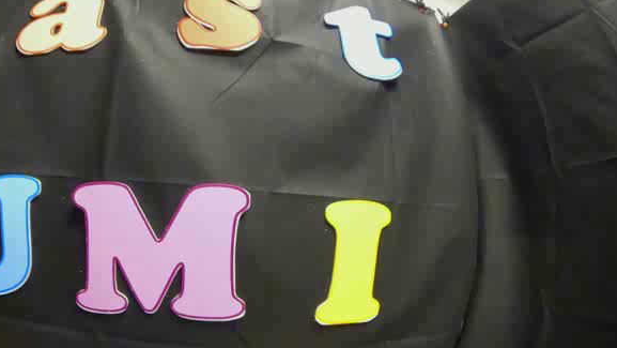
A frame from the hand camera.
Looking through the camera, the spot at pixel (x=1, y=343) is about 47.9 cm away.
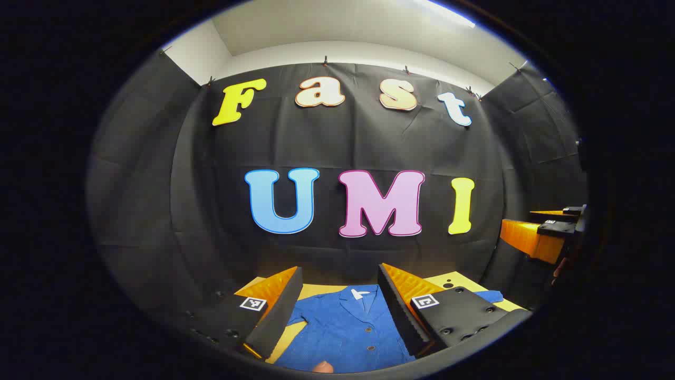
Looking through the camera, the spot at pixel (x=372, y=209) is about 65.6 cm away.
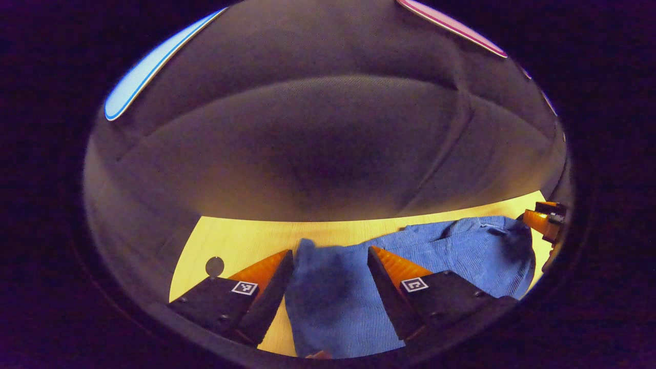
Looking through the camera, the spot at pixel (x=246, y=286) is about 7.1 cm away.
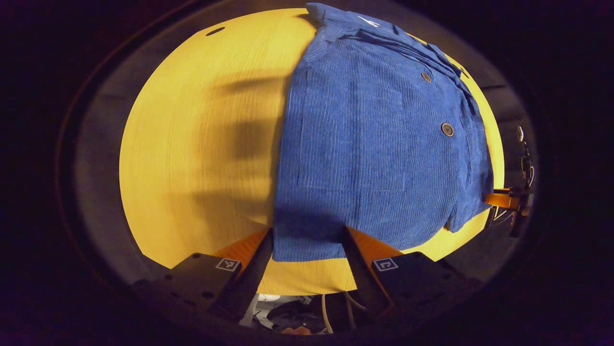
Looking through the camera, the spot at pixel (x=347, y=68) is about 13.4 cm away.
